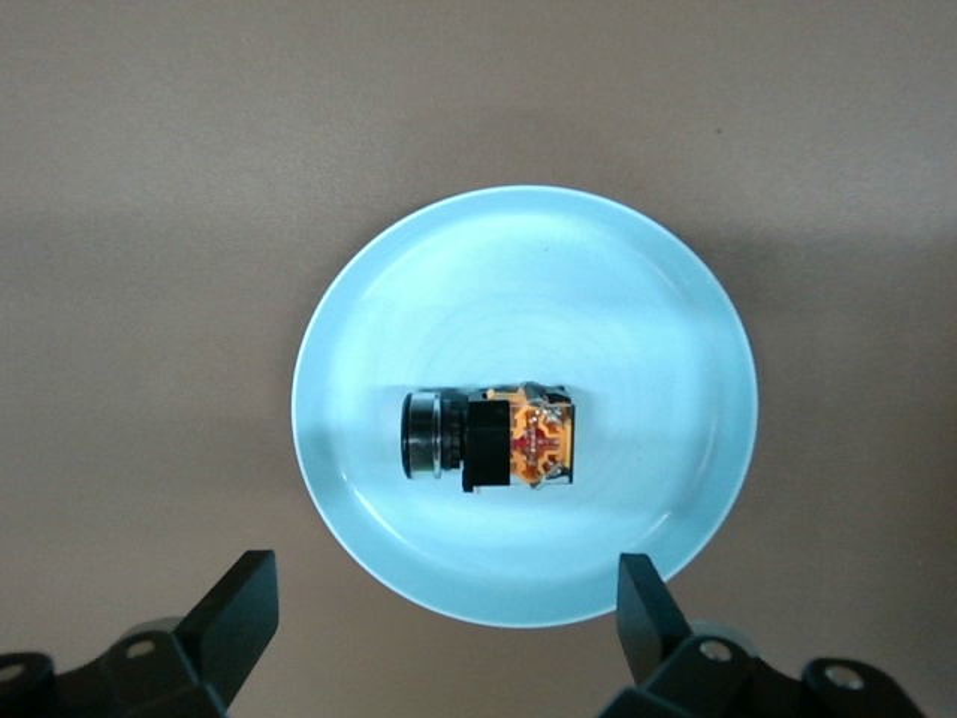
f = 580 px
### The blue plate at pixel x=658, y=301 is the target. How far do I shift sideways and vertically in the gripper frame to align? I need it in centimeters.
Right: 8.0 cm, up: 8.2 cm

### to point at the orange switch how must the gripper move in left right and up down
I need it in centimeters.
Right: 1.3 cm, up: 2.9 cm

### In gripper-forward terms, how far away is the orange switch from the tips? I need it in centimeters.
6.0 cm

